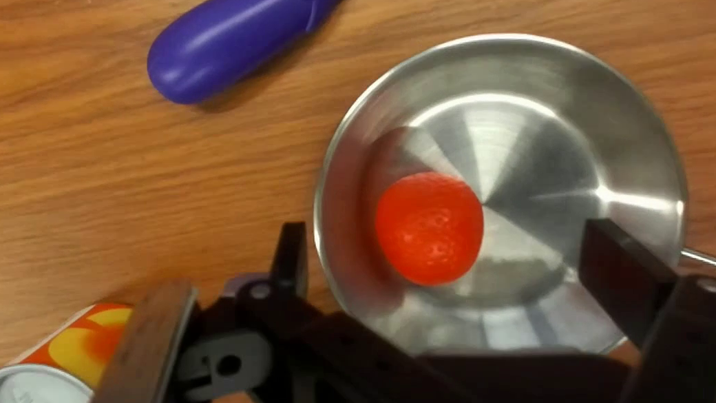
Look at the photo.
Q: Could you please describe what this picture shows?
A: A robot gripper is held over a wooden surface with a shiny metal pan holding a round item, while a smooth, elongated object and a can lie nearby.
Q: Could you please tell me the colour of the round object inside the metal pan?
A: It is bright red-orange.
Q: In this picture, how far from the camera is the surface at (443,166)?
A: 22.1 cm
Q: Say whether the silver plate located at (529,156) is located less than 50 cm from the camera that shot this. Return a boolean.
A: true
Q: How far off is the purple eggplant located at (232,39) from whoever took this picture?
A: 19.3 cm
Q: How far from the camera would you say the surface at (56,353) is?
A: 19.6 cm
